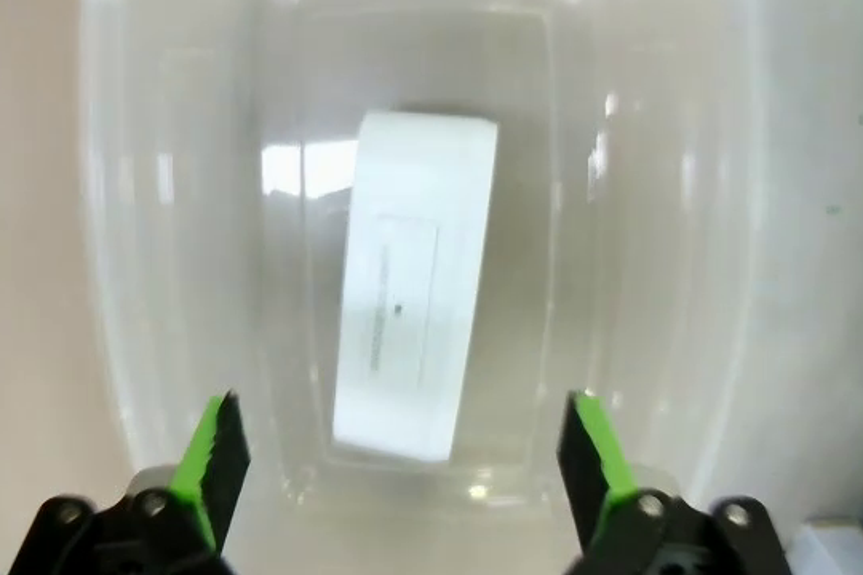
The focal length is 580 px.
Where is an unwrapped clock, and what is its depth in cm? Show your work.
Pixel: (416, 283)
Endpoints: (343, 278), (477, 293)
Size in the image = √((477 − 343)² + (293 − 278)²) = 135 px
Physical size ≈ 4.8 cm
Depth = focal length × physical size / size in the image = 580 × 4.8 / 135 = 20.6 cm
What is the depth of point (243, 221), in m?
0.283
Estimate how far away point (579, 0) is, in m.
0.237
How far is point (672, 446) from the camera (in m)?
0.278
